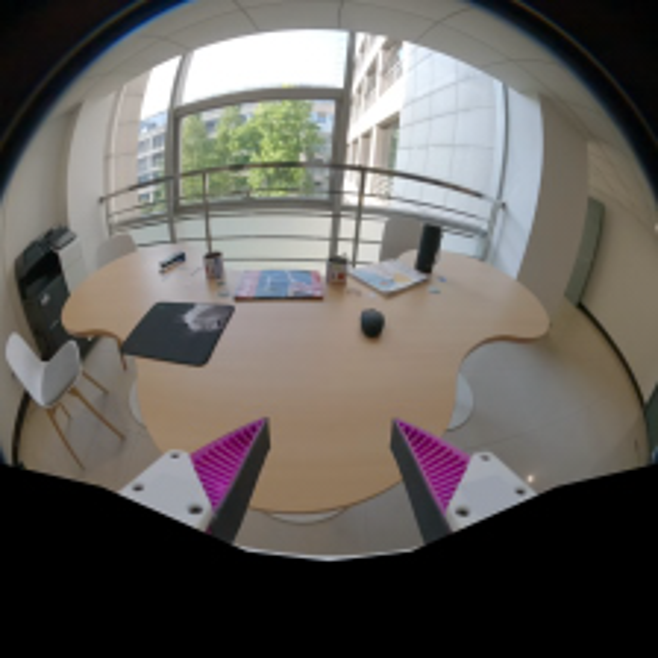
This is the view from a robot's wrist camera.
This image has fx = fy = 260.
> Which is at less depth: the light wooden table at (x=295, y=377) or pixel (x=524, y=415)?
The light wooden table at (x=295, y=377)
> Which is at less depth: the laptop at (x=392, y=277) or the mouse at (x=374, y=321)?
The mouse
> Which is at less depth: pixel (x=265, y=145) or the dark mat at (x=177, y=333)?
The dark mat at (x=177, y=333)
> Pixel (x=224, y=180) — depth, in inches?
Approximately 68.7 inches
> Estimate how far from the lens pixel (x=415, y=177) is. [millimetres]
Approximately 1725 millimetres
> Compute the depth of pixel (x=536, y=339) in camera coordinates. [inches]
Approximately 27.7 inches
